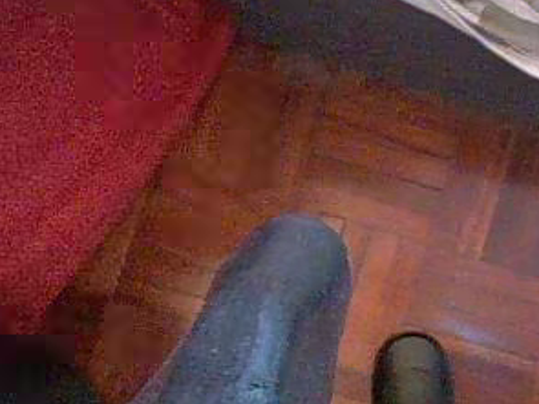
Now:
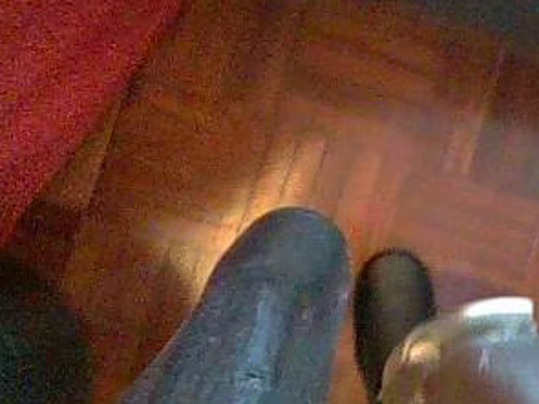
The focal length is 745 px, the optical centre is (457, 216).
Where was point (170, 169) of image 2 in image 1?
[193, 254]
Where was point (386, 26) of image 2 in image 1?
[401, 112]
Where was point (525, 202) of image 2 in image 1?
[538, 282]
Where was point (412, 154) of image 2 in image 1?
[426, 237]
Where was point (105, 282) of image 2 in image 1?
[129, 364]
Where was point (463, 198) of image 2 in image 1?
[476, 279]
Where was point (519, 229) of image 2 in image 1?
[533, 310]
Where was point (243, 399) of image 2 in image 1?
on the gripper
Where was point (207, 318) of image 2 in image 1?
on the gripper
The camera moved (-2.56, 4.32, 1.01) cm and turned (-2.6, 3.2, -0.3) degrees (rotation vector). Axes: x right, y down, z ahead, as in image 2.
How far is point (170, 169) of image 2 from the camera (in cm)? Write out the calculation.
Same point in image 1: (193, 254)
Lens distortion: small
Without the rotation = (193, 254) rotated by (2.6, -3.2, 0.3) degrees = (145, 219)
Disparity in y = 219 − 169 = 50 px
Pixels from centre = 219 − 216 = 3 px
Depth = (focal length × move down − pixels from centre × move ahead) / disparity = (745 × 4.32 − 3 × 1.01) / 50 = (3218.4 − 3.03) / 50 = 3215.37 / 50 = 64.3 cm
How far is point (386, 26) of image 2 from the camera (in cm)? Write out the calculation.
Same point in image 1: (401, 112)
Lens distortion: small
Without the rotation = (401, 112) rotated by (2.6, -3.2, 0.3) degrees = (359, 76)
Disparity in y = 76 − 26 = 50 px
Pixels from centre = 76 − 216 = -140 px
Depth = (focal length × move down − pixels from centre × move ahead) / disparity = (745 × 4.32 − (-140) × 1.01) / 50 = (3218.4 − (-141.4)) / 50 = 3359.8 / 50 = 67.2 cm
